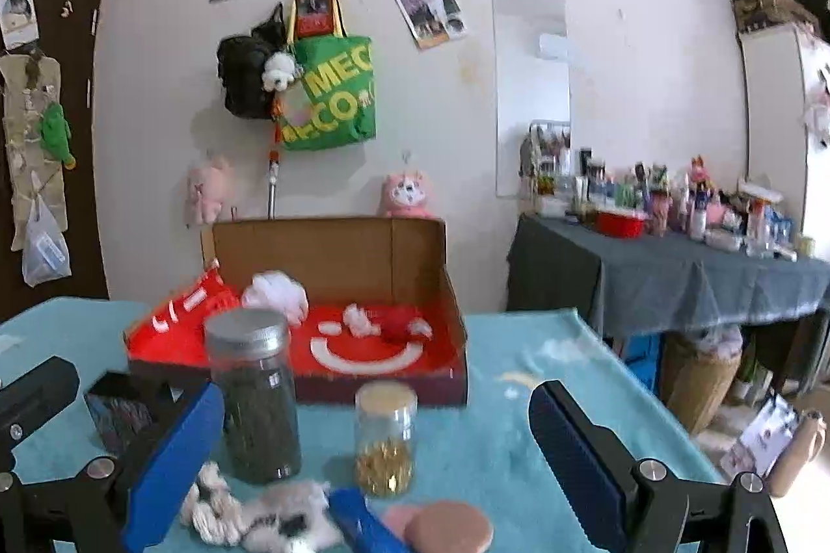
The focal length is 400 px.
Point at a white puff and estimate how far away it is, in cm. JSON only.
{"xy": [277, 291], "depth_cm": 52.5}
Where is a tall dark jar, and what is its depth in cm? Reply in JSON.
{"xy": [254, 395], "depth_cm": 24.4}
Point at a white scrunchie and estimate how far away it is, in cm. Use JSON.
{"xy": [212, 505], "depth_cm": 21.7}
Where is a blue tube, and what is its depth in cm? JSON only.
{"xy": [368, 531], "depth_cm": 20.9}
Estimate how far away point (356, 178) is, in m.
1.442
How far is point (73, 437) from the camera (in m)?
0.281
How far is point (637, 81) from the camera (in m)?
1.227
